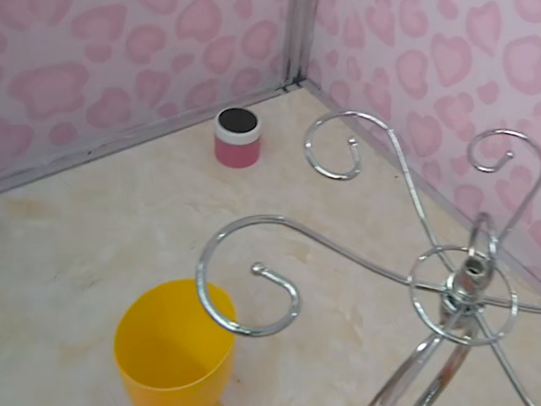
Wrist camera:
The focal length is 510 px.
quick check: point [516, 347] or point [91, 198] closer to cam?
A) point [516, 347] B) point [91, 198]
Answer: A) point [516, 347]
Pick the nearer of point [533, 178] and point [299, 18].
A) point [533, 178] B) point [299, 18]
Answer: A) point [533, 178]
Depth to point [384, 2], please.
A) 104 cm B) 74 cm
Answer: B) 74 cm
